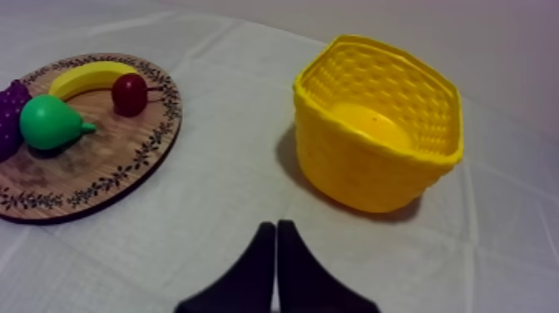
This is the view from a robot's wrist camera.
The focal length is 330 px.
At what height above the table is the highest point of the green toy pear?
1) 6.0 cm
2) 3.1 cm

1

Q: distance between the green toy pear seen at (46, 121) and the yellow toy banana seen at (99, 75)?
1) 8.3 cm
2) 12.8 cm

2

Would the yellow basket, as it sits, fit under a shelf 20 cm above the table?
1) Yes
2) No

1

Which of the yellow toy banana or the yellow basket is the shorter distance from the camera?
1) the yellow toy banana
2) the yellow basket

1

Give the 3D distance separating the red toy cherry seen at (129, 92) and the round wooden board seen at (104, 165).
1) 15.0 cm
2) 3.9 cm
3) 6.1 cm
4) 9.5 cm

4

